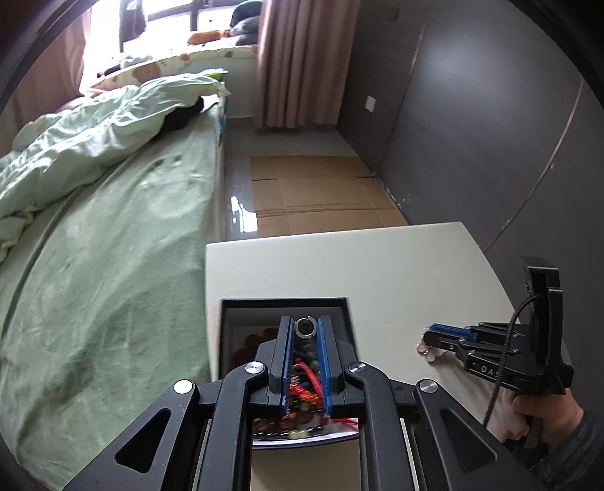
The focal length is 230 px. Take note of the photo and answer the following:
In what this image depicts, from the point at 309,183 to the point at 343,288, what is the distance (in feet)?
3.114

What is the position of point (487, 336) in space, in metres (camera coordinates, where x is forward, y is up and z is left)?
(0.179, -0.077, -0.193)

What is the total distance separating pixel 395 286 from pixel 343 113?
5.226 ft

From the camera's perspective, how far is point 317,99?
1.303m

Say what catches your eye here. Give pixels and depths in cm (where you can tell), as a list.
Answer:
- black box [342,302]: 19.0 cm
- ring [306,327]

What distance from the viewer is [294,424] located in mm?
158

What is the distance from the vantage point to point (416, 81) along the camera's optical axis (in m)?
0.703

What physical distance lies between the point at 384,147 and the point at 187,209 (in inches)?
43.50

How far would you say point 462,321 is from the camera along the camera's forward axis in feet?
0.826

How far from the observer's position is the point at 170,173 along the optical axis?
37.3 cm

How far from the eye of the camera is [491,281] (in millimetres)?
295

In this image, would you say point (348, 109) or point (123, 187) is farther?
point (348, 109)

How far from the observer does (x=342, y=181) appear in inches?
45.75

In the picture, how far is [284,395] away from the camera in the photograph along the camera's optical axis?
7.3 cm

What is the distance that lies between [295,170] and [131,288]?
1093mm

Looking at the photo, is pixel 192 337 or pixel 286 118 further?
pixel 286 118

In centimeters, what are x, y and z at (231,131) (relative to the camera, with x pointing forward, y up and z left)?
(142.4, 94.2, 51.7)
